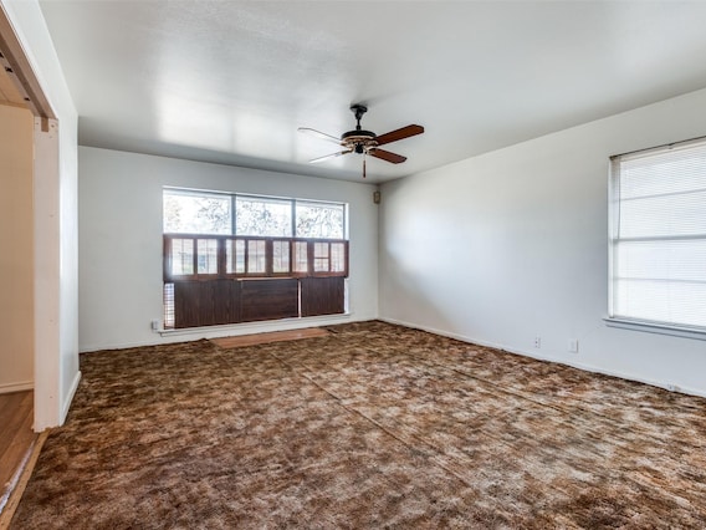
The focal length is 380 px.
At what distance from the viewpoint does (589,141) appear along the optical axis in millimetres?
3945

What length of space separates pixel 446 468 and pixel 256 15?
9.27 ft

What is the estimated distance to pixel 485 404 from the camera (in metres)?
3.08

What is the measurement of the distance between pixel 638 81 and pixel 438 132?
180 centimetres

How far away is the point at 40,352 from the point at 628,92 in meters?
4.99

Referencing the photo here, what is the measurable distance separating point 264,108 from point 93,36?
1.39 metres

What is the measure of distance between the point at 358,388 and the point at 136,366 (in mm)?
2560

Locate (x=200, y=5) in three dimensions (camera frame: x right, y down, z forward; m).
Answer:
(-0.85, -1.45, 2.12)

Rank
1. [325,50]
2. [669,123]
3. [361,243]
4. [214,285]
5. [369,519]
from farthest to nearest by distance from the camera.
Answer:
[361,243] → [214,285] → [669,123] → [325,50] → [369,519]

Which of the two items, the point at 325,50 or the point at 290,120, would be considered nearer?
the point at 325,50

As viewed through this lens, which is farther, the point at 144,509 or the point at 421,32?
the point at 421,32

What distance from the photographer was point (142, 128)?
4.15m

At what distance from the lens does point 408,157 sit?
518 centimetres

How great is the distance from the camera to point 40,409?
2613mm

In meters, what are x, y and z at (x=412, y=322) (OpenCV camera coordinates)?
(1.01, 0.99, 6.45)

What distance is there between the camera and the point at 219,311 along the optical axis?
18.6 feet

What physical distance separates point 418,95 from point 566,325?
297 centimetres

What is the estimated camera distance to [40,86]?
7.35 ft

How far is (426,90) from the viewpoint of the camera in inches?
124

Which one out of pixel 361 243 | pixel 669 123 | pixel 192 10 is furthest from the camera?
pixel 361 243

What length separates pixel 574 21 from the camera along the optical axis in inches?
88.5

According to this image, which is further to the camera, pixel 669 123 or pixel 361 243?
pixel 361 243

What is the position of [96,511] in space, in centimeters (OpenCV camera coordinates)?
(-121, 116, 180)
